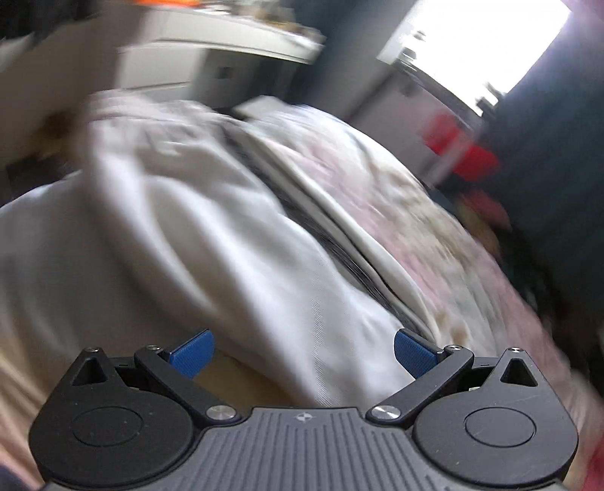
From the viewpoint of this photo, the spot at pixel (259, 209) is 253 millimeters away.
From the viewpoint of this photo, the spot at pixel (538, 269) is 1099 millimeters away.
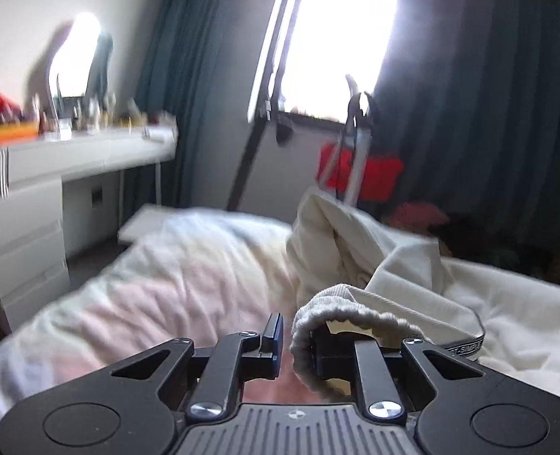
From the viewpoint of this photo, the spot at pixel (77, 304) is 325 millimeters away.
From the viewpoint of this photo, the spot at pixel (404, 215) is 1346 millimeters away.
